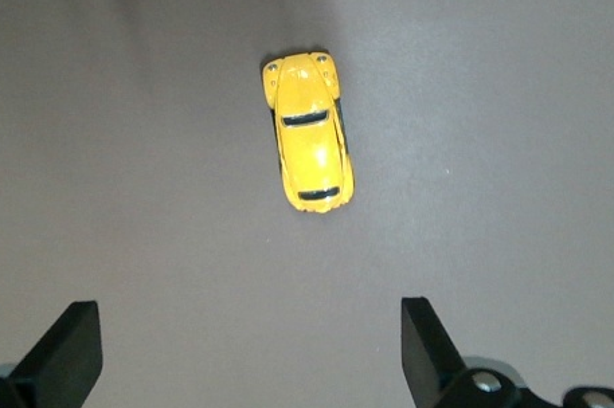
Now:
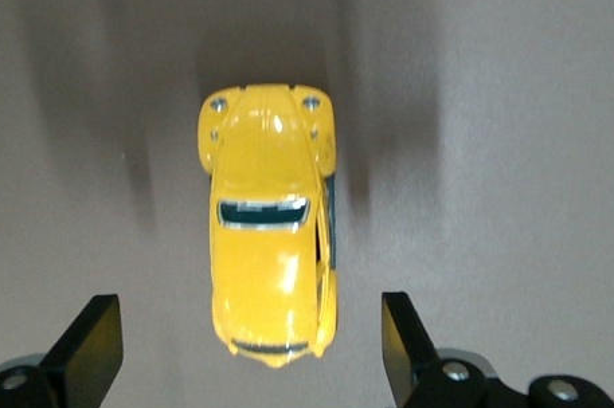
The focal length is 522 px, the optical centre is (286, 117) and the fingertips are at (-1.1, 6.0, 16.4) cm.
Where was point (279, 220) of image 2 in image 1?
[314, 120]
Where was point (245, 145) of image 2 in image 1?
[290, 86]
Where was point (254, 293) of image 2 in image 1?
[305, 160]
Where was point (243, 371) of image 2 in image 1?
[303, 227]
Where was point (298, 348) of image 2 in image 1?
[333, 192]
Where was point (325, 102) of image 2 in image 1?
[329, 57]
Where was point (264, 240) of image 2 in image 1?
[307, 131]
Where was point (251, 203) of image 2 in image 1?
[299, 114]
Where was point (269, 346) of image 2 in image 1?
[318, 191]
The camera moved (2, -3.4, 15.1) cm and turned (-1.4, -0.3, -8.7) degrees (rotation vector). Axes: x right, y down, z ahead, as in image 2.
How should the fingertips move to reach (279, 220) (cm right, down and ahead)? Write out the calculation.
Match in image 1: (314, 120)
Lens distortion: small
Corrected for the turn = (314, 120) rotated by (1.4, 0.3, 8.7) degrees = (317, 112)
Shift in y = 112 - 220 = -108 px
Pixels from centre = 112 - 117 = -5 px
Depth = (focal length * move down - pixels from centre * move ahead) / shift = (522 * (-3.4) - (-5) * 15.1) / (-108) = (-1774.8 - (-75.5)) / (-108) = -1699.3 / (-108) = 15.7 cm
Right of the camera = (x - centre x) * depth / focal length = (279 - 286) * 15.7 / 522 = -0.2 cm
Down from the camera = (y - centre y) * depth / focal length = (220 - 117) * 15.7 / 522 = 3.1 cm
From the fingertips = (right, down, depth) - fingertips = (-0.2, 3.1, 15.7) - (-1.1, 6.0, 16.4) = (0.9, -2.9, -0.7) cm
Between the fingers? no
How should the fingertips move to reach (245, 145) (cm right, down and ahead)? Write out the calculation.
Match in image 1: (290, 86)
Lens distortion: small
Corrected for the turn = (290, 86) rotated by (1.4, 0.3, 8.7) degrees = (298, 74)
Shift in y = 74 - 145 = -71 px
Pixels from centre = 74 - 117 = -43 px
Depth = (focal length * move down - pixels from centre * move ahead) / shift = (522 * (-3.4) - (-43) * 15.1) / (-71) = (-1774.8 - (-649.3)) / (-71) = -1125.5 / (-71) = 15.9 cm
Right of the camera = (x - centre x) * depth / focal length = (245 - 286) * 15.9 / 522 = -1.2 cm
Down from the camera = (y - centre y) * depth / focal length = (145 - 117) * 15.9 / 522 = 0.9 cm
From the fingertips = (right, down, depth) - fingertips = (-1.2, 0.9, 15.9) - (-1.1, 6.0, 16.4) = (-0.1, -5.1, -0.5) cm
Between the fingers? no
